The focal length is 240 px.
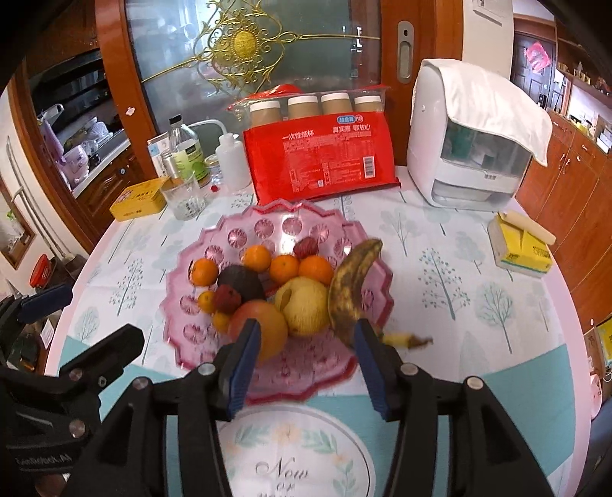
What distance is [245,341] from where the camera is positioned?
0.10 m

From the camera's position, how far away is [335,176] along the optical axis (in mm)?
406

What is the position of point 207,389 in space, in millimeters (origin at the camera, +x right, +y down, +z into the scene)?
(-36, 46, 71)

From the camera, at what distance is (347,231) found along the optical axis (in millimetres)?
311

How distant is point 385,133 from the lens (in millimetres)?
382

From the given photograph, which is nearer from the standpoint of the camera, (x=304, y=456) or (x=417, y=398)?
(x=417, y=398)

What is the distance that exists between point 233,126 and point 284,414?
2.079 feet

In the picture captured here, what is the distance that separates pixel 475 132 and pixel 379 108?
0.19 meters

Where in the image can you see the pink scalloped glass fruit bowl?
(244,233)

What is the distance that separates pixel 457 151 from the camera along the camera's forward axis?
0.31m

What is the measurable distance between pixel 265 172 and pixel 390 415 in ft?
1.30

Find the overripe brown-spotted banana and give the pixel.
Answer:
[350,283]

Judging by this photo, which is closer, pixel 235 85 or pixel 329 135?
pixel 329 135

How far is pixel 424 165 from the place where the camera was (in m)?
0.38

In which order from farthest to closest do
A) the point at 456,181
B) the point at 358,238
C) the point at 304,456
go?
the point at 456,181 > the point at 358,238 > the point at 304,456

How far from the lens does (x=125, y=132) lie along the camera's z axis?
468mm

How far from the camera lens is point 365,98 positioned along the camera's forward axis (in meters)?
0.35

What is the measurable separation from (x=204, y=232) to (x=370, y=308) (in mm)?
250

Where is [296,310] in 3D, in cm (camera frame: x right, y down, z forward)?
(-1.1, 4.8, 23.4)
